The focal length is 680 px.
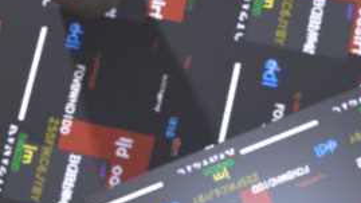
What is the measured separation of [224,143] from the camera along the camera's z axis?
0.42m

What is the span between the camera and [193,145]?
1.615ft

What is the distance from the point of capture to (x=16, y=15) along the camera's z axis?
0.53 m

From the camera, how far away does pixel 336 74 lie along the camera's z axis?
0.49m

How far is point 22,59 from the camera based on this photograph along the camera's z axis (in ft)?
1.70
